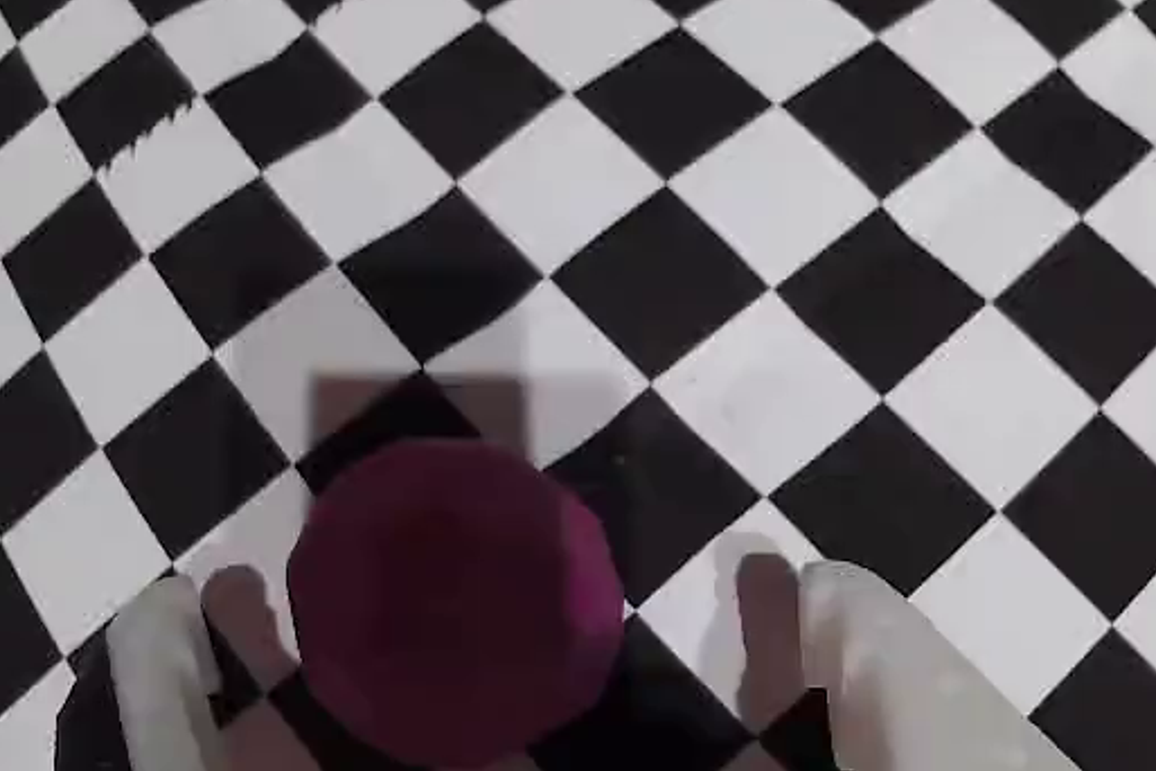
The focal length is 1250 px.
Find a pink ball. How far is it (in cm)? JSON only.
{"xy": [458, 609], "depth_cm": 10.8}
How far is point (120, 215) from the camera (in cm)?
16.0
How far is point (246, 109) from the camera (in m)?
0.17
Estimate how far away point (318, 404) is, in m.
0.15
